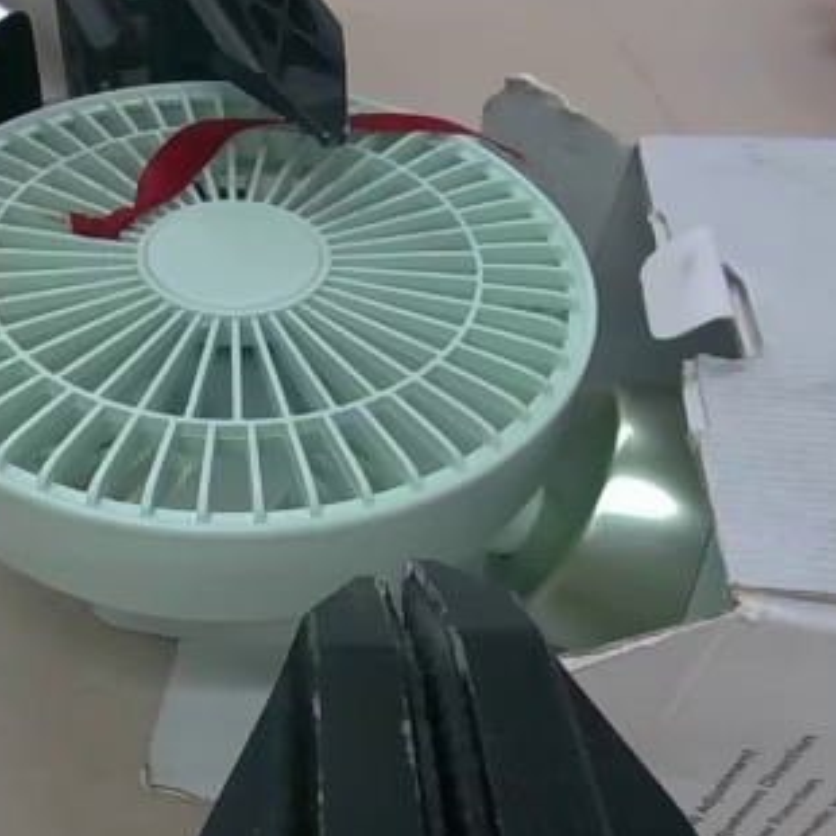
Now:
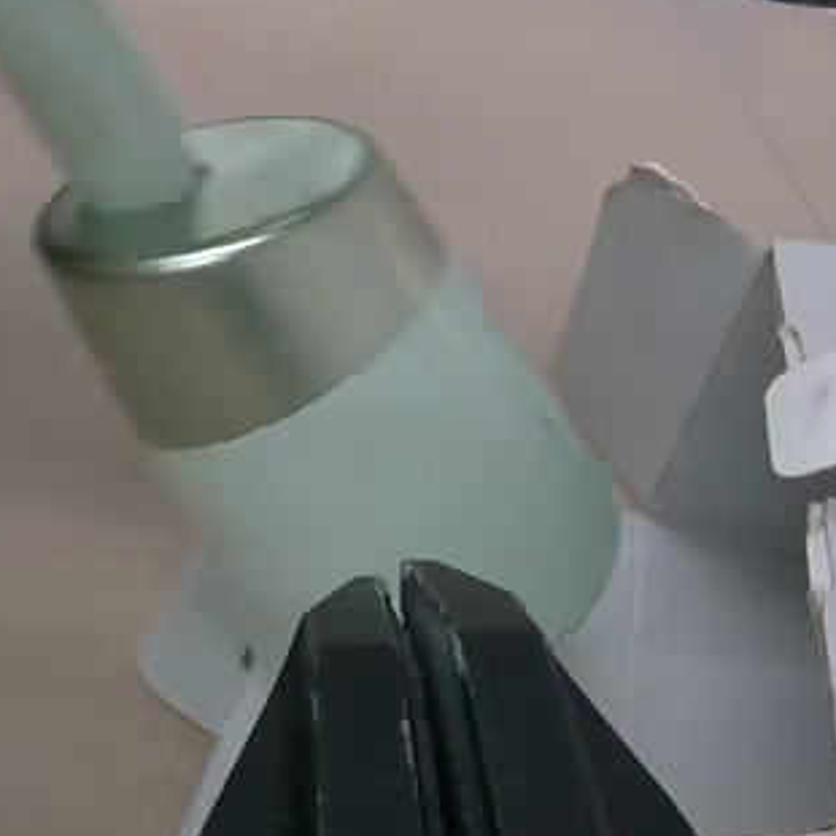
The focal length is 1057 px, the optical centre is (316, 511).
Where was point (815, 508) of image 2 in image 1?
[688, 364]
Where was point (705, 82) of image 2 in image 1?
[565, 0]
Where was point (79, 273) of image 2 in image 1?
moved
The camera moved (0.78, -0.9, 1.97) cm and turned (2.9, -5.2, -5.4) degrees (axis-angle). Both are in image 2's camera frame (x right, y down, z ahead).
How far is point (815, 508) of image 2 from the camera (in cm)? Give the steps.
Same point in image 1: (688, 364)
Lens distortion: small
Without the rotation = (688, 364) rotated by (-2.9, 5.2, 5.4) degrees = (808, 455)
Parallax in y = 455 − 508 = -53 px
Pixels from centre = 455 − 511 = -56 px
Depth = (focal length × move down − pixels from centre × move ahead) / parallax = (1057 × (-0.9) − (-56) × 1.97) / (-53) = (-951.3 − (-110.32)) / (-53) = -840.98 / (-53) = 15.9 cm
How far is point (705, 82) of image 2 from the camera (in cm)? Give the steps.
Same point in image 1: (565, 0)
Lens distortion: small
Without the rotation = (565, 0) rotated by (-2.9, 5.2, 5.4) degrees = (707, 81)
Parallax in x = 707 − 705 = 2 px, too small to triangulate
Depth ≈ 52.3 cm
